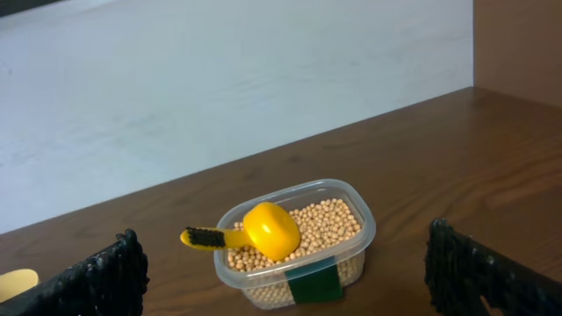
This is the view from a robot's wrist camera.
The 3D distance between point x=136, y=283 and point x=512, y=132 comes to 0.57 m.
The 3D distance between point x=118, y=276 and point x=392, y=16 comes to 0.65 m.
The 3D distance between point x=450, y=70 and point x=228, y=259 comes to 0.65 m.
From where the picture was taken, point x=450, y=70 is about 0.64 m away.
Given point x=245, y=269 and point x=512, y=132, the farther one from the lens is point x=512, y=132.
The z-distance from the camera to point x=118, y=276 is 0.08 m.
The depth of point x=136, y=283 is 0.09 m.
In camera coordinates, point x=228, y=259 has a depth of 0.28 m.
